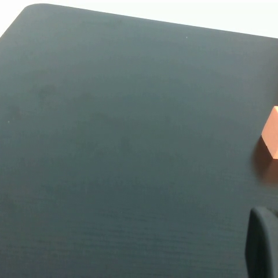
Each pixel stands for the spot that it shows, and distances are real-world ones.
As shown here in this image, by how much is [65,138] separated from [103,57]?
6.43 inches

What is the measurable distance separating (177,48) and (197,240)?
1.023 feet

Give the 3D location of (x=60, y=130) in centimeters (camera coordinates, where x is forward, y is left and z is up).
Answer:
(32.7, 7.3, 0.8)

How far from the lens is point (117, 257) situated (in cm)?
23.6

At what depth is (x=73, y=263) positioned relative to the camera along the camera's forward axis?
8.98 inches

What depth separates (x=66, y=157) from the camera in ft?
0.985

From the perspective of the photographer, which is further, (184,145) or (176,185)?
(184,145)

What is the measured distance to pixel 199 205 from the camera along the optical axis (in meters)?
0.280

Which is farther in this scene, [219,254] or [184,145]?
[184,145]

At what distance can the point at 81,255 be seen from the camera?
233mm

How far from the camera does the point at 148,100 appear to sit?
384mm

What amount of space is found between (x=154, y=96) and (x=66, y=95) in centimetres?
9.6

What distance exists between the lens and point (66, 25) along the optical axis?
0.500m

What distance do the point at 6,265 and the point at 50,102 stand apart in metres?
0.180

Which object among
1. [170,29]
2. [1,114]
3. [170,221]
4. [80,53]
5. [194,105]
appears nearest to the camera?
[170,221]

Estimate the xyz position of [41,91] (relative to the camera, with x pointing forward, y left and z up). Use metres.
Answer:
(0.370, 0.103, 0.050)

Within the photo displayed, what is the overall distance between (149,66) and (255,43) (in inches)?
7.81

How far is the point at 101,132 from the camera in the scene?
33.2cm

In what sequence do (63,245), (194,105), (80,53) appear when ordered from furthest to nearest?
(80,53) > (194,105) > (63,245)

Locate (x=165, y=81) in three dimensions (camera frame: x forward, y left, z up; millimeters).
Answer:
(420, -32, 69)

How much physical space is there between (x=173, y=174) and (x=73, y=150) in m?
0.091

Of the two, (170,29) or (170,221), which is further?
(170,29)

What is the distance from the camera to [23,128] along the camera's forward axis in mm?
322
